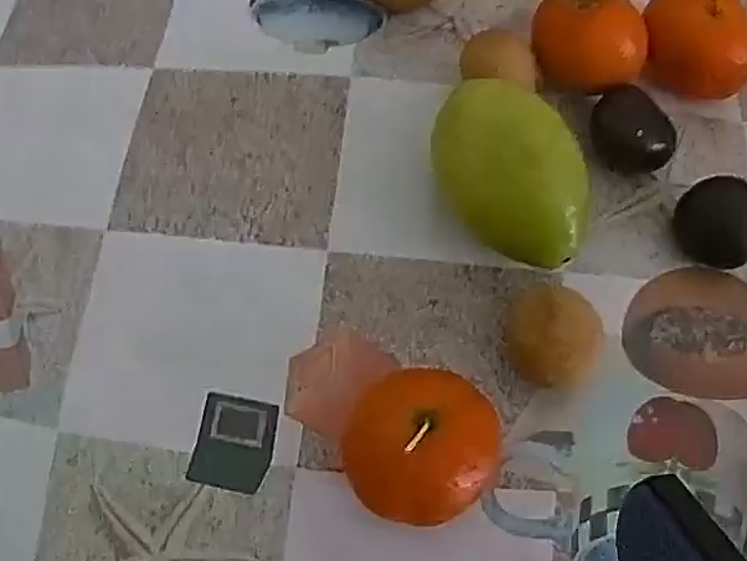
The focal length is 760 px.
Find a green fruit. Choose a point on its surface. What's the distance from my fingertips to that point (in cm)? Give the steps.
Where the fingertips would meet: at (293, 450), depth ≈ 13.1 cm
Green fruit: at (505, 153), depth ≈ 18.4 cm
Ahead = object depth - fingertip depth = 18.4 - 13.1 = 5.3 cm
Right of the fingertips ≈ 5.3 cm
Down from the fingertips ≈ -5.9 cm
Total distance = √(ahead² + right² + down²) = √(5.3² + 5.3² + (-5.9)²) = 9.5 cm
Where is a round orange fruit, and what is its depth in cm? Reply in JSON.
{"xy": [588, 35], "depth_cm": 20.4}
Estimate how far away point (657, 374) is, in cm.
18.8
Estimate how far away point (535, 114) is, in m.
0.186
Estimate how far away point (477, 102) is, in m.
0.191
